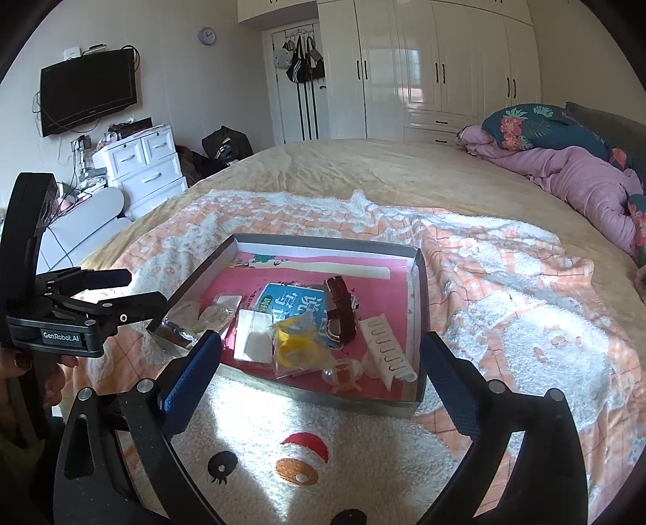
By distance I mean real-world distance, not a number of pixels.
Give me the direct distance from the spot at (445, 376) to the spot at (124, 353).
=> about 36 centimeters
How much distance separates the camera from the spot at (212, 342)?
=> about 10 centimeters
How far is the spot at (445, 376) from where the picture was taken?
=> about 8 centimeters
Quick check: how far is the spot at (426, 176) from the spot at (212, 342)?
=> about 85 centimeters
